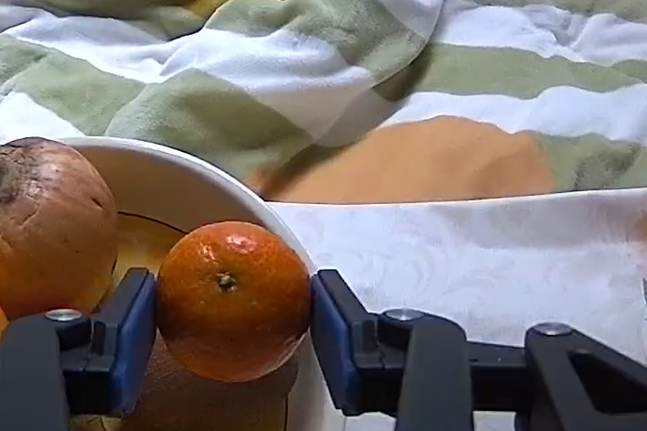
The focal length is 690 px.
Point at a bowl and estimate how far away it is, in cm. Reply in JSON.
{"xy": [216, 183], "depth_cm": 24.7}
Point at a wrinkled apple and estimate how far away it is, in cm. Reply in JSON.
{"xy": [23, 225], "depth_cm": 20.8}
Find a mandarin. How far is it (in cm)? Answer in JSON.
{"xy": [235, 300], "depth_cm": 12.7}
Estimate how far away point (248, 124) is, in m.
0.474
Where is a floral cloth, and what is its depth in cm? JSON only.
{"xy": [586, 275], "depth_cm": 24.1}
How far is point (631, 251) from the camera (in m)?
0.244
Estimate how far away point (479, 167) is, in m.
0.432
